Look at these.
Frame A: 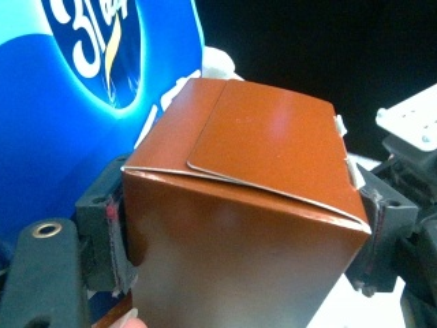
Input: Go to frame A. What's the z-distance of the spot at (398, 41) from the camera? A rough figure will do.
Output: Its depth is about 746 millimetres.
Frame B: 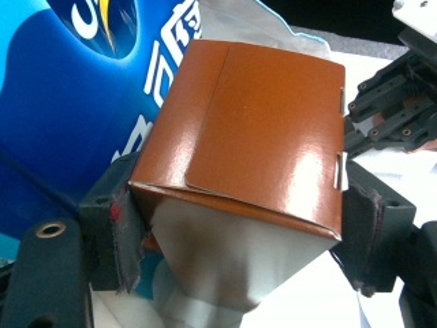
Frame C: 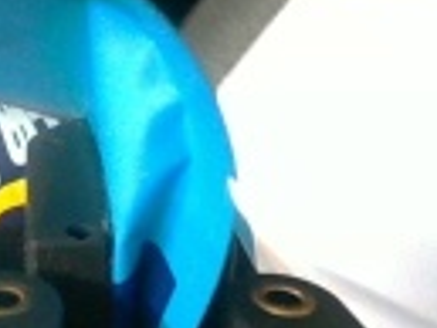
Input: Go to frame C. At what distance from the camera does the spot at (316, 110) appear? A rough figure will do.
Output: 407 millimetres, roughly.
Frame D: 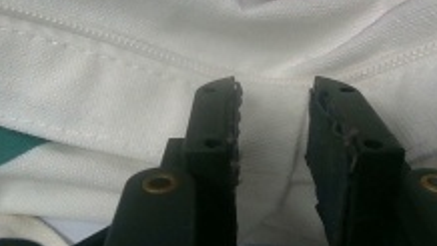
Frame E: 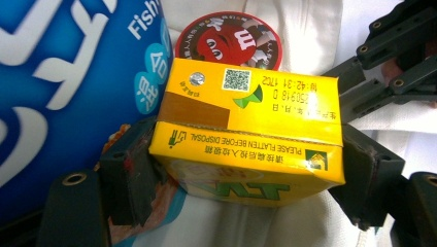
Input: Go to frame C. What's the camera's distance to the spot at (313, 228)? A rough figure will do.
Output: It's 363 millimetres away.
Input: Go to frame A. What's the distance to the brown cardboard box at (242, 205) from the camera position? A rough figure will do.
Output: The camera is 70 millimetres from the brown cardboard box at (242, 205).
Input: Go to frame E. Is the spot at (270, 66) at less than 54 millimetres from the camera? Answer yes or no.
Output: No.
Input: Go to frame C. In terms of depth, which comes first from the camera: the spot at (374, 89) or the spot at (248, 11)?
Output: The closer one is the spot at (374, 89).
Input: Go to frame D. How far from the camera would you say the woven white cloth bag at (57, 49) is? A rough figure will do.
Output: Approximately 112 millimetres.
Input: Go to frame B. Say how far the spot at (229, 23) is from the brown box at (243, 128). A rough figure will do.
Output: Estimated: 193 millimetres.
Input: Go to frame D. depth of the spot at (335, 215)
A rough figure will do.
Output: 78 millimetres from the camera.
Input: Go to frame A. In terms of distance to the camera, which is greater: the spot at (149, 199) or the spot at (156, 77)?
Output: The spot at (156, 77) is further away.
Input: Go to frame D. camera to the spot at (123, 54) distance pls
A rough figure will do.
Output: About 114 millimetres.
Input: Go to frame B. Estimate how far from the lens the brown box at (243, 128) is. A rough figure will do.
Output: Somewhere near 76 millimetres.
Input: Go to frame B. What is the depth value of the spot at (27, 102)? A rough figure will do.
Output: It's 69 millimetres away.
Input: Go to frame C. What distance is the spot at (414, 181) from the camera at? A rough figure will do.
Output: Somewhere near 354 millimetres.
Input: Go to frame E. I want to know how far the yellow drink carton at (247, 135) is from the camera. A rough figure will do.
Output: Close to 70 millimetres.
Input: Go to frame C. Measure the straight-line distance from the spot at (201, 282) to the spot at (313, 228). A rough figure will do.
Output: roughly 290 millimetres
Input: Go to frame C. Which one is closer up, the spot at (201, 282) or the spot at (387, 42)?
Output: I'd say the spot at (201, 282).
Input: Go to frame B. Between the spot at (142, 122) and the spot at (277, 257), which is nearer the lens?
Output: I'd say the spot at (277, 257).
